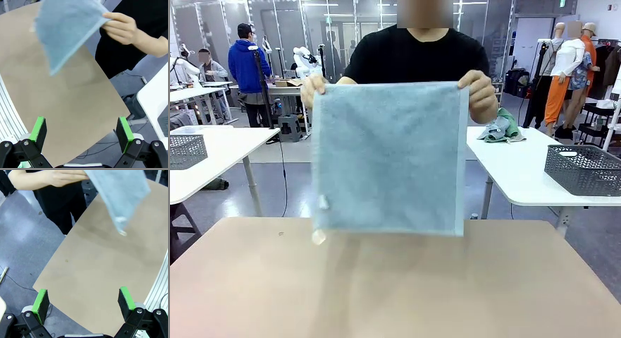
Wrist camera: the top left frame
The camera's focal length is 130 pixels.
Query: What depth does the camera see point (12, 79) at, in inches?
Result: 26.3 inches
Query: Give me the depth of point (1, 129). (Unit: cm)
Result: 66.8 centimeters
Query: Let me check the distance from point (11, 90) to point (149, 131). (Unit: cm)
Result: 205.3 centimeters
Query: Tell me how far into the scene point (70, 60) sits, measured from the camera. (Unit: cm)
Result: 81.2 centimeters
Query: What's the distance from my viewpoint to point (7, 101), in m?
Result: 0.743 meters
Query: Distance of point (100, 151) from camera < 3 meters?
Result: yes
